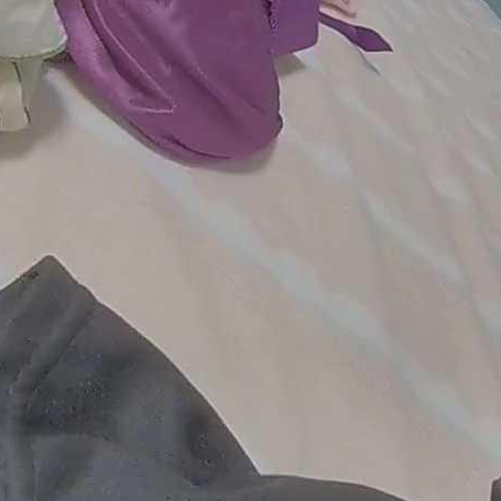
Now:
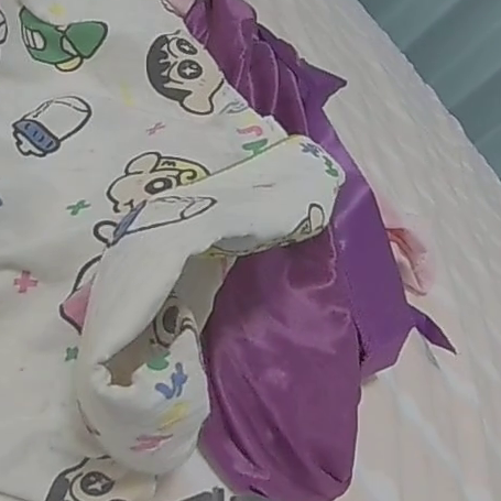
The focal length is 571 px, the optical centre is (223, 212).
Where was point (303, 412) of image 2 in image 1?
[200, 38]
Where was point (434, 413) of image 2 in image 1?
[381, 108]
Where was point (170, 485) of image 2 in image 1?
[60, 124]
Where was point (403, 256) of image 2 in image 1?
out of view
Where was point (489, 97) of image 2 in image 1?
out of view
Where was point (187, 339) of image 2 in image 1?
out of view
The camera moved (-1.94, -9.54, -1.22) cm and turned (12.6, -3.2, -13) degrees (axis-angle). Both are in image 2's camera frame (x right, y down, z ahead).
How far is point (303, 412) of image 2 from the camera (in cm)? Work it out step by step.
Same point in image 1: (200, 38)
Lens distortion: too large to triangulate
Depth by eye ≈ 21.3 cm
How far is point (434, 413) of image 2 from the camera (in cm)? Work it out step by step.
Same point in image 1: (381, 108)
Lens distortion: too large to triangulate
Depth by eye ≈ 34.5 cm
